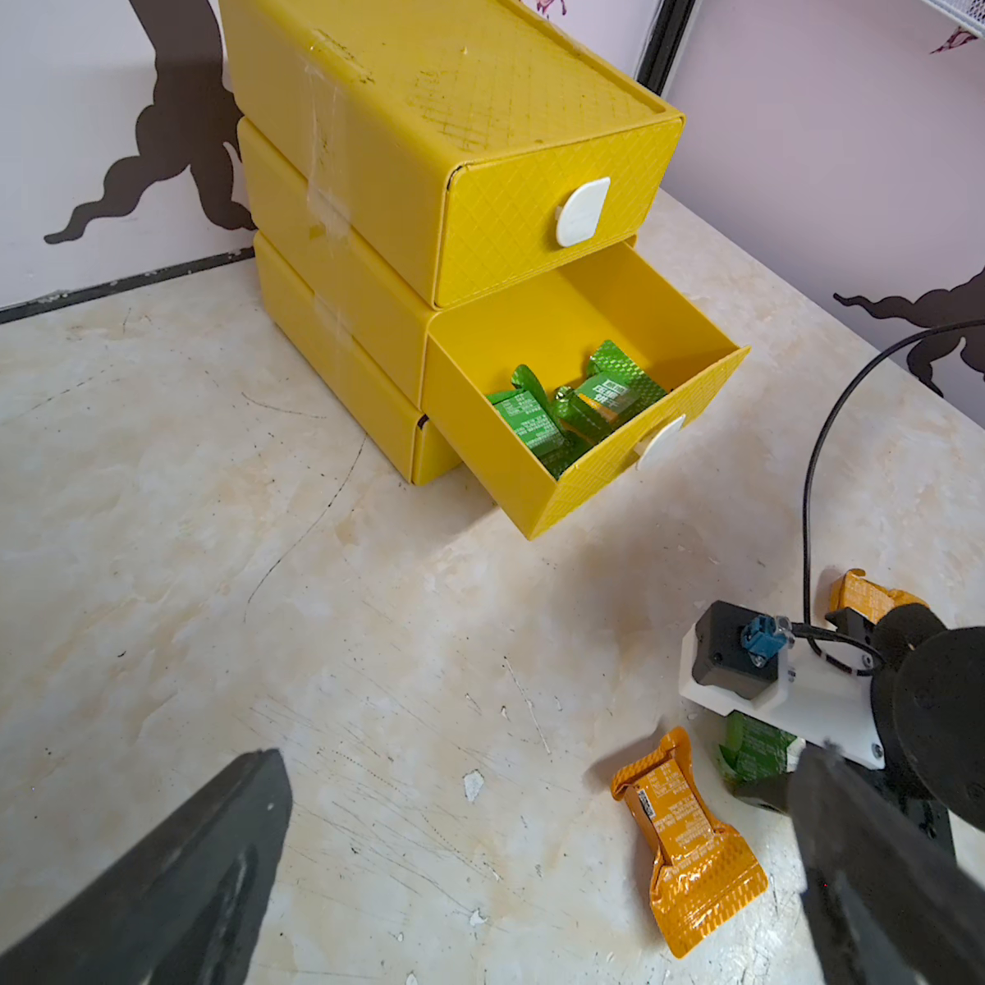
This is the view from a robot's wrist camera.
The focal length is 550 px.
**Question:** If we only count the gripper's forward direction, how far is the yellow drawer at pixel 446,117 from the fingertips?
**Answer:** 0.239 meters

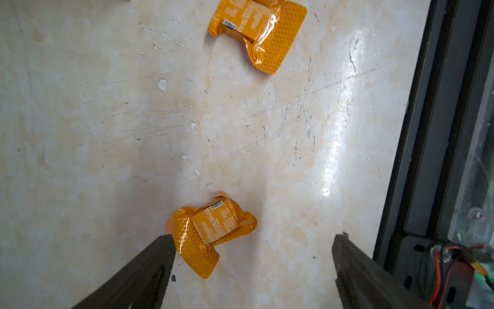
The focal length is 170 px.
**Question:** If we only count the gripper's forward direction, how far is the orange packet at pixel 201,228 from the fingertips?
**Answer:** 0.060 meters

